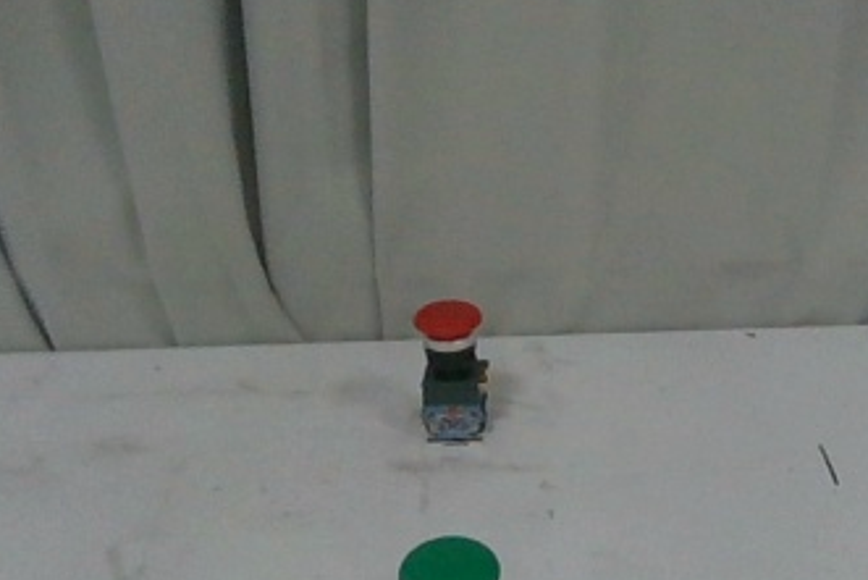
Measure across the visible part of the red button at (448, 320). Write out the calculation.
Real size ≈ 3.6 cm
Opposite edges: (415, 320), (481, 320)
Apparent size = 481 − 415 = 66 px
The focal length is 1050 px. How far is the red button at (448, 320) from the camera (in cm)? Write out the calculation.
Depth = focal length × real size ÷ apparent size = 1050 × 3.6 ÷ 66 = 57.3 cm
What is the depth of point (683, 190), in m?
0.640
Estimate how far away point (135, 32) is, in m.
0.562
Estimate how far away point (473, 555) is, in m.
0.400
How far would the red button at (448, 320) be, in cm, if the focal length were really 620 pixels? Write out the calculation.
Depth = focal length × real size ÷ apparent size = 620 × 3.6 ÷ 66 = 33.8 cm
